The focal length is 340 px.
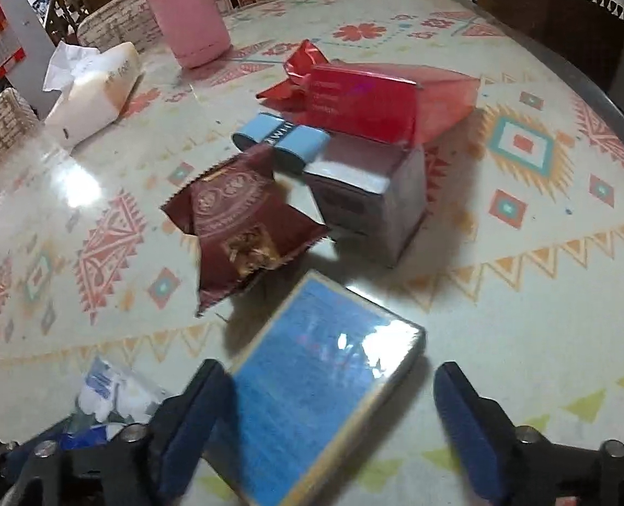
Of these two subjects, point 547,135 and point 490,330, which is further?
point 547,135

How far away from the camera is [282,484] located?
0.304ft

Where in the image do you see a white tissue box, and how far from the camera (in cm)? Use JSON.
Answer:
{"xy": [90, 88], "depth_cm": 27.4}

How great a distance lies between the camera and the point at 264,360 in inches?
4.67

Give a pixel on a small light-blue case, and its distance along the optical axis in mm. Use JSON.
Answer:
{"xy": [282, 140], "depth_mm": 184}

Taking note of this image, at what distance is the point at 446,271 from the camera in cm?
13.9

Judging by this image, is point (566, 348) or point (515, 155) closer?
point (566, 348)

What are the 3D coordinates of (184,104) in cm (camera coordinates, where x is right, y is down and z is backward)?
(-12.2, -14.2, -28.1)

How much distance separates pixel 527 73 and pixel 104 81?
0.41 meters

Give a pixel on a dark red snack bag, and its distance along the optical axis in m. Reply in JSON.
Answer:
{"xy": [238, 226], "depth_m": 0.132}

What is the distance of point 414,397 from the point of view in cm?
11.5

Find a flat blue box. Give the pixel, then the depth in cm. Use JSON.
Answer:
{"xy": [320, 390], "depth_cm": 10.8}

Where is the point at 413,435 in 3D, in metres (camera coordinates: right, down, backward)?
(0.037, 0.068, -0.108)

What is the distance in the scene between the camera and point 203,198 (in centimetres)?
13.9

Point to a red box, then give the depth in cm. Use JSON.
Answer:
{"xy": [364, 102], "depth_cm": 9.8}

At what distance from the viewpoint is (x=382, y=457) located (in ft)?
0.35

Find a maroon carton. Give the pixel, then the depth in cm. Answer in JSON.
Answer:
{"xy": [370, 193], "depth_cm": 11.0}

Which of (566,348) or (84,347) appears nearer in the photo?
(566,348)

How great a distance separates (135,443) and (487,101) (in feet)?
0.85

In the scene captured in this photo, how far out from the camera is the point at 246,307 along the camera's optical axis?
0.503ft

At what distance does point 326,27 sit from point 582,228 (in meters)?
0.32

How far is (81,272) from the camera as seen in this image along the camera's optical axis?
0.20 m

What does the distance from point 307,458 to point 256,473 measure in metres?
0.02
